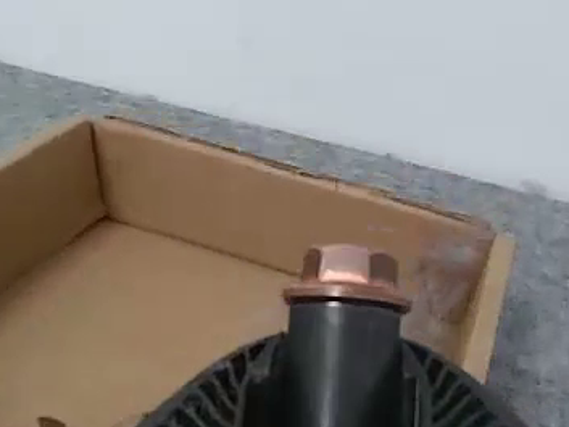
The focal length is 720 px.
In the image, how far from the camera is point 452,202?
1.022 feet

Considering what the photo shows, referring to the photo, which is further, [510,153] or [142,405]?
[510,153]

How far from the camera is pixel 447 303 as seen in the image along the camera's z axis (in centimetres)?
20.3

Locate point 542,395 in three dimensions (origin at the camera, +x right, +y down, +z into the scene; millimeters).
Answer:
(79, 56, 215)

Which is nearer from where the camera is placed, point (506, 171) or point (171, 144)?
point (171, 144)

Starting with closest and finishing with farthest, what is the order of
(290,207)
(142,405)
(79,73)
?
(142,405)
(290,207)
(79,73)

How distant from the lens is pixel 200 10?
1.114ft

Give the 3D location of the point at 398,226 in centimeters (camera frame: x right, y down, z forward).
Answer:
(3.4, 0.4, 21.7)

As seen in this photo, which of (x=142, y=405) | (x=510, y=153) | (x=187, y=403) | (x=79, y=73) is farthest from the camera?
(x=79, y=73)

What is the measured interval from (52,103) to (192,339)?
18.2 cm

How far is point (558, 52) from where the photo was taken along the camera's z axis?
0.29m

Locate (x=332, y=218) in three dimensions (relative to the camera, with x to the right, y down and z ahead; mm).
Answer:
(15, 2, 224)

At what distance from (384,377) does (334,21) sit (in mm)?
241

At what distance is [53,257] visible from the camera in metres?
0.25

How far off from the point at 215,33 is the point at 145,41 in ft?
0.12

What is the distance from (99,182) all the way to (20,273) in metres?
0.04

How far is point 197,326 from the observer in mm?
226

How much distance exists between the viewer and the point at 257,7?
12.96 inches

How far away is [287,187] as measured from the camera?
22.7 cm

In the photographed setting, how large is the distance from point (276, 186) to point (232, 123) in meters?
0.14

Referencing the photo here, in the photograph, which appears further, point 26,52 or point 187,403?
point 26,52

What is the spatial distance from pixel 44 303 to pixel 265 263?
0.07m

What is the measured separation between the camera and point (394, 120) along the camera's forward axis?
33.4 cm
